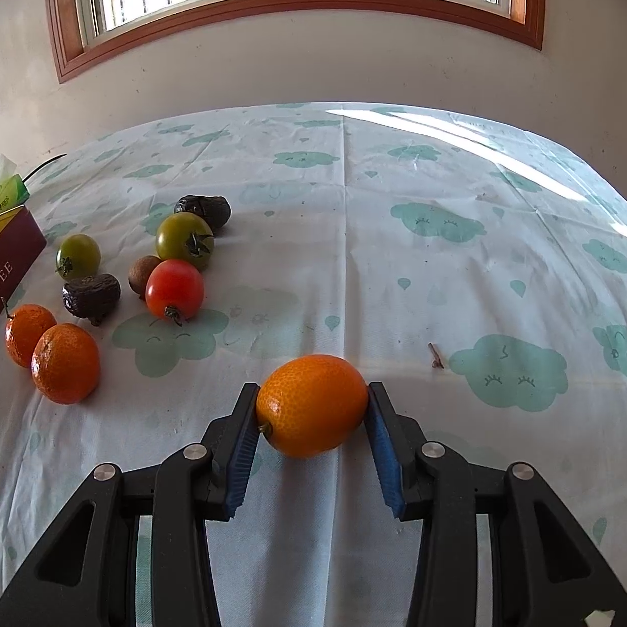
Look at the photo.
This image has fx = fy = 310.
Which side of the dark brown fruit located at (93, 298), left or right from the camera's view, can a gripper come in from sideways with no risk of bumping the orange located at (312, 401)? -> left
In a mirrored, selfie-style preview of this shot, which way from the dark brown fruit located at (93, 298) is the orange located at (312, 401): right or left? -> left
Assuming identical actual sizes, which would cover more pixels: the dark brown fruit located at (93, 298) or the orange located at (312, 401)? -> the orange
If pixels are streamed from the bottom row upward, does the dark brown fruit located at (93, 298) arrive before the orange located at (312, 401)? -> no
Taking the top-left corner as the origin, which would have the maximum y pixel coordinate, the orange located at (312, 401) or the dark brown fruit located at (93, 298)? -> the orange
